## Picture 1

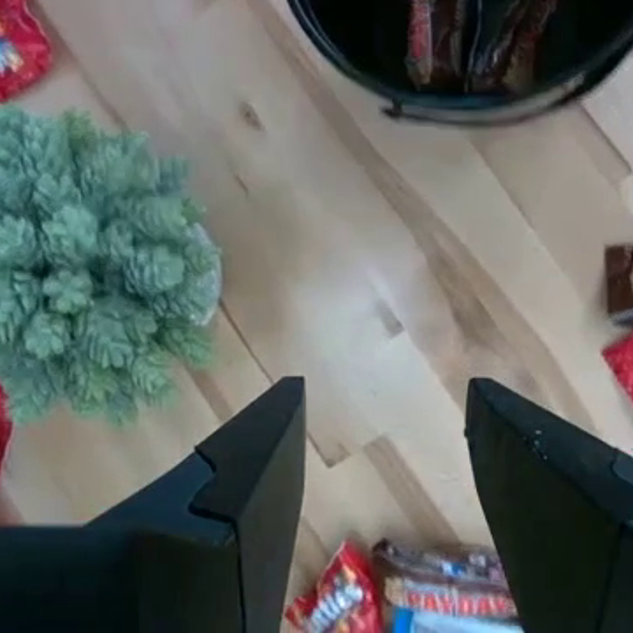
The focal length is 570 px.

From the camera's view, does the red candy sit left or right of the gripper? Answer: Left
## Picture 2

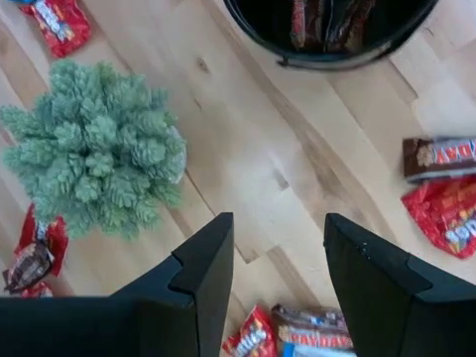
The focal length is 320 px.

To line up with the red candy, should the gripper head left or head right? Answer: Left
